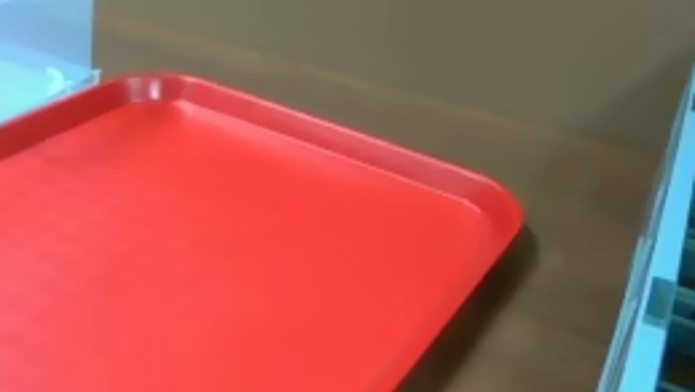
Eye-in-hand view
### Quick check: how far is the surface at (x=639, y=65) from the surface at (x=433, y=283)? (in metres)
Approx. 0.247m

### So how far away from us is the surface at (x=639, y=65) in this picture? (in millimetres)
Approx. 586mm

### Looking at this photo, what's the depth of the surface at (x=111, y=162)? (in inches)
Approx. 20.9in

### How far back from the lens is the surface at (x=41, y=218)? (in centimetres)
Approx. 47.4cm

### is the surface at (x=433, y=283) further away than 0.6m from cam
No

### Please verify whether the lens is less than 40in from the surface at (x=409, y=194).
Yes

